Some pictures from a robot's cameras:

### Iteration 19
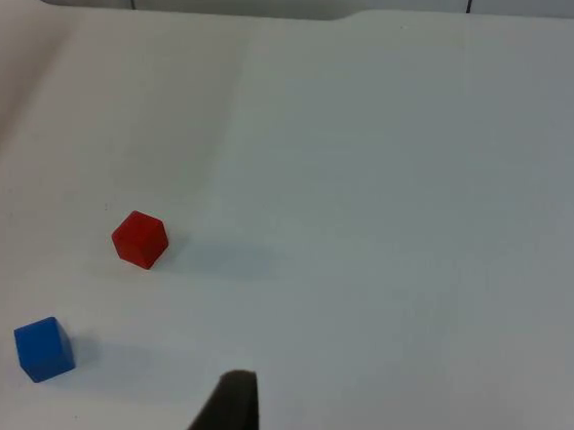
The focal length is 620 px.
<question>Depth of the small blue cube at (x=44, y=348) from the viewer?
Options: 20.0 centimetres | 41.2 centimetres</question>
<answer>41.2 centimetres</answer>
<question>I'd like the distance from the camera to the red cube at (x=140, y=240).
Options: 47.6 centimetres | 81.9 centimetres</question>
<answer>47.6 centimetres</answer>
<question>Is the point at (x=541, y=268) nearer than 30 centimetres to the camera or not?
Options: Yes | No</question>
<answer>No</answer>

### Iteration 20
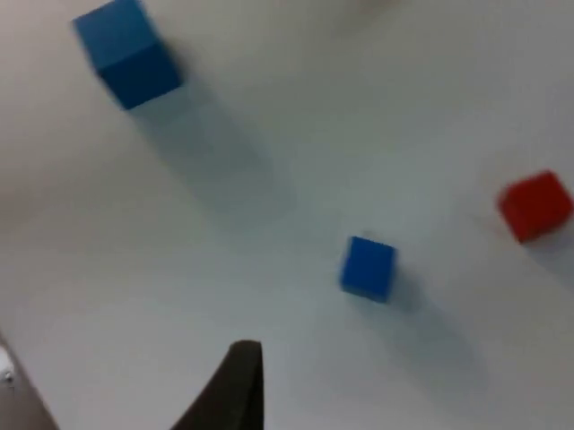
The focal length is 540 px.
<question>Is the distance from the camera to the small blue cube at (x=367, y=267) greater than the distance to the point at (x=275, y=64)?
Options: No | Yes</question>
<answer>No</answer>
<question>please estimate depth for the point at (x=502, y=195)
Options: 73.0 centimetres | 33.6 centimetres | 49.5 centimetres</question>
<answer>33.6 centimetres</answer>

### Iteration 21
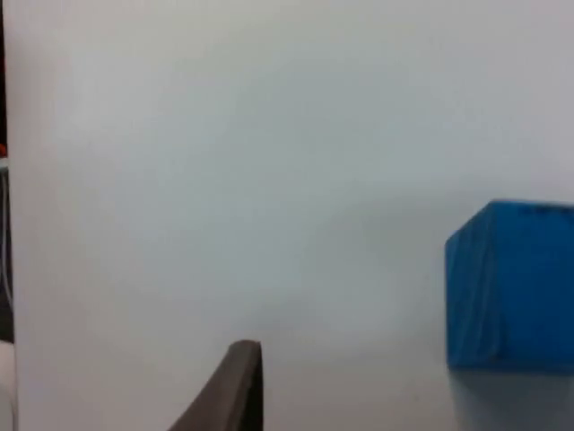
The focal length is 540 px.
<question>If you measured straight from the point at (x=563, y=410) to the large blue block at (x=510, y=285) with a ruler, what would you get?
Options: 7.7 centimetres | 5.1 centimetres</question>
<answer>7.7 centimetres</answer>
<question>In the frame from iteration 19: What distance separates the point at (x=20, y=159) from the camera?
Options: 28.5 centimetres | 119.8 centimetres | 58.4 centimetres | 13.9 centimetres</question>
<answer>58.4 centimetres</answer>

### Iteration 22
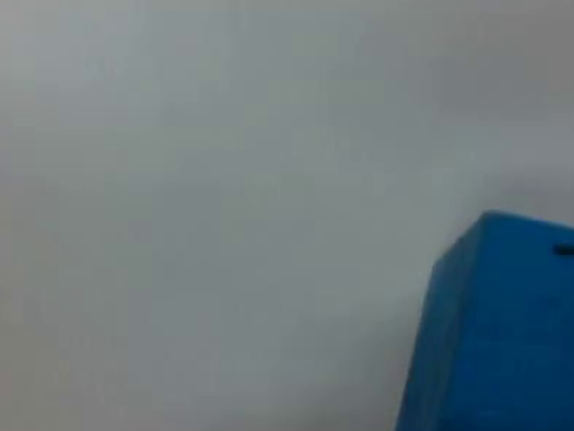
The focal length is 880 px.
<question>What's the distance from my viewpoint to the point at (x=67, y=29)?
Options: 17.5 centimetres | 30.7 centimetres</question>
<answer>17.5 centimetres</answer>

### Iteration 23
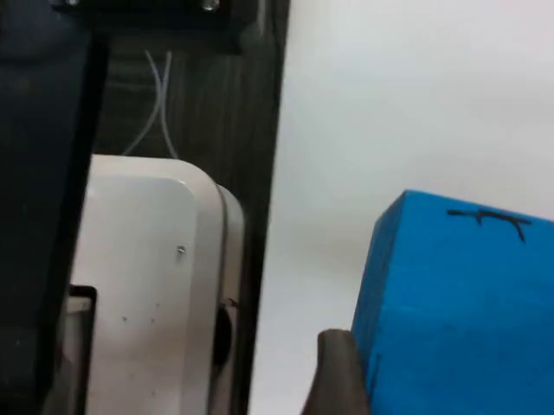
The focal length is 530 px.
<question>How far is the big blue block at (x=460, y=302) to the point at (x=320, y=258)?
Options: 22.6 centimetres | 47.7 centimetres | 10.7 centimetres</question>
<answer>22.6 centimetres</answer>

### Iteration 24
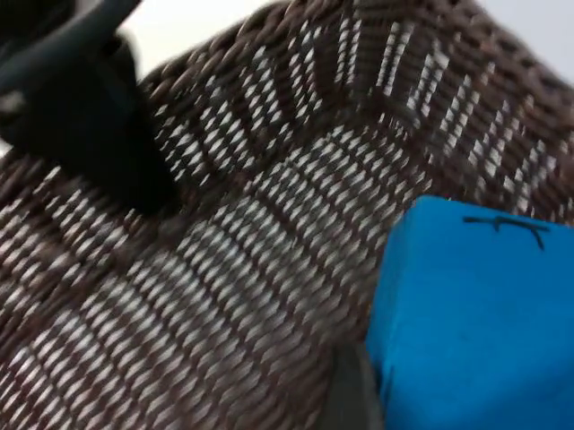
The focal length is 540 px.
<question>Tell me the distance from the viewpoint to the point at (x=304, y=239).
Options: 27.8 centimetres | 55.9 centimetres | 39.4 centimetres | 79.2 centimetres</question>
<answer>27.8 centimetres</answer>
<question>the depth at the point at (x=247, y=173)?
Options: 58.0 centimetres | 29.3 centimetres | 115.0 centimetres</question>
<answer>29.3 centimetres</answer>
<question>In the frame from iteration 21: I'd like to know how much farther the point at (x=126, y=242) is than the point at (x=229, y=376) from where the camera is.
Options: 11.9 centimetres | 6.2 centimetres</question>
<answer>11.9 centimetres</answer>
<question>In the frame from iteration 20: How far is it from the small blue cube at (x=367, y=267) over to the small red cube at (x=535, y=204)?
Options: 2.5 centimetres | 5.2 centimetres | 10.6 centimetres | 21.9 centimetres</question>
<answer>10.6 centimetres</answer>
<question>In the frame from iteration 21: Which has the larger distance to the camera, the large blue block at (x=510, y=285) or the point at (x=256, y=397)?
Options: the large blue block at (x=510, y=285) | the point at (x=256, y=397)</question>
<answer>the large blue block at (x=510, y=285)</answer>
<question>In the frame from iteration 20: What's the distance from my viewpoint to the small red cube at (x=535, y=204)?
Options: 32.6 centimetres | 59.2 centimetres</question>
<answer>32.6 centimetres</answer>
